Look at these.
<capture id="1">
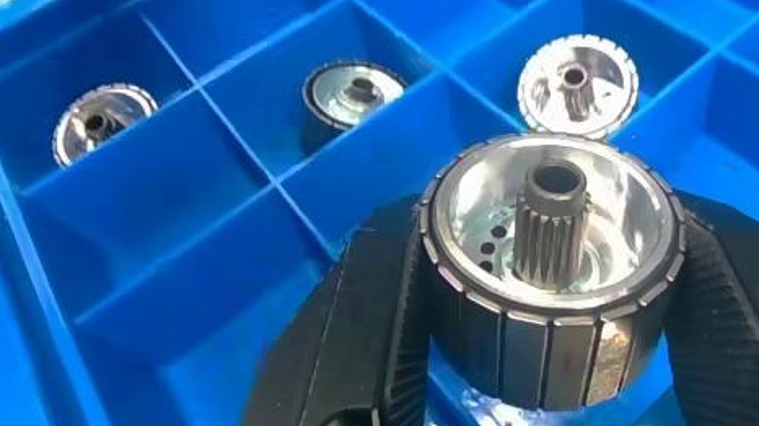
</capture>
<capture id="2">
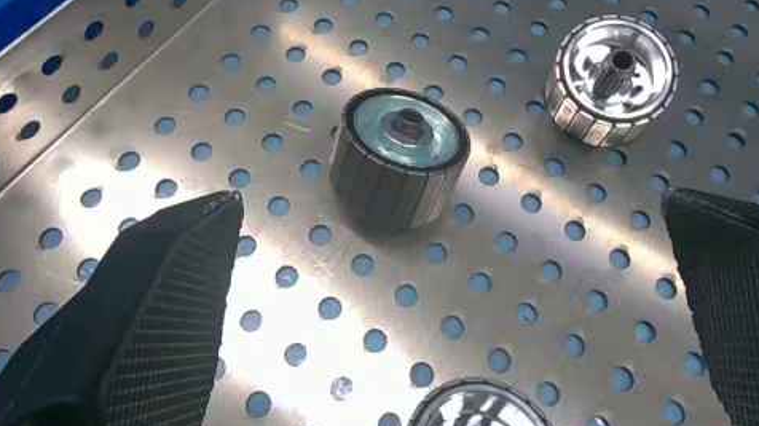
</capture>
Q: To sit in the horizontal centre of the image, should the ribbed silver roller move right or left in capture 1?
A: left
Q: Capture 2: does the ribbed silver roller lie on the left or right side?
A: right
